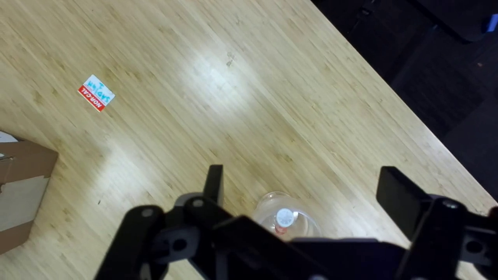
**Question:** please estimate depth for the flat red-and-white sticker
**Answer:** 457 mm

**Question:** please estimate depth for the white-capped red marker
**Answer:** 295 mm

**Question:** Teleop here, how wide is the flat red-and-white sticker so I can set the jaws?
**Answer:** 52 mm

**Question:** Measure how far the white-capped red marker at x=285, y=217 and the flat red-and-white sticker at x=96, y=93 are from each other.
**Answer:** 360 mm

